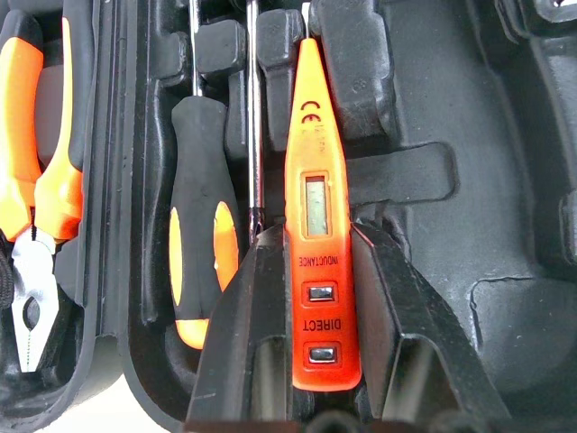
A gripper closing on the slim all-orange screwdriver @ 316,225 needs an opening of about 1.6 cm.
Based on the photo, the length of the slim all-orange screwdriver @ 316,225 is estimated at 9.5 cm.
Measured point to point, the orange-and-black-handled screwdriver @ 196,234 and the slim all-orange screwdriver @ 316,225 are 3.5 cm apart.
